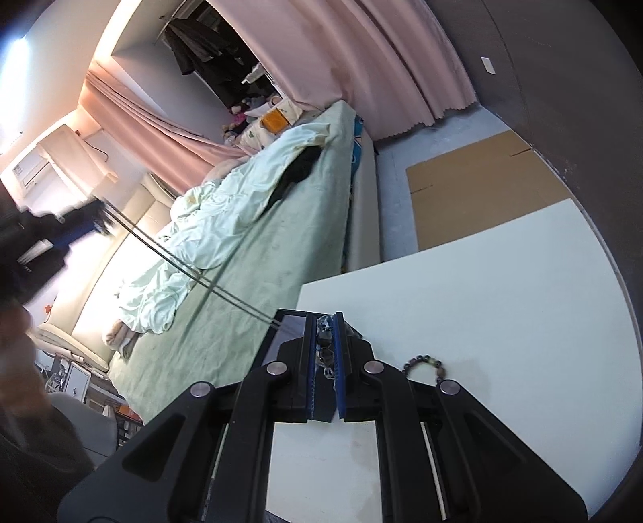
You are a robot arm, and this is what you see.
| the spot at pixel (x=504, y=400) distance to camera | 148 mm |
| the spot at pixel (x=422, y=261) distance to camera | 306 mm |
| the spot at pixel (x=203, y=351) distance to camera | 501 mm |
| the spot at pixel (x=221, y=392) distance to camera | 69 mm |
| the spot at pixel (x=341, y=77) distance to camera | 1226 mm |
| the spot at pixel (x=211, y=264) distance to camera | 784 mm |
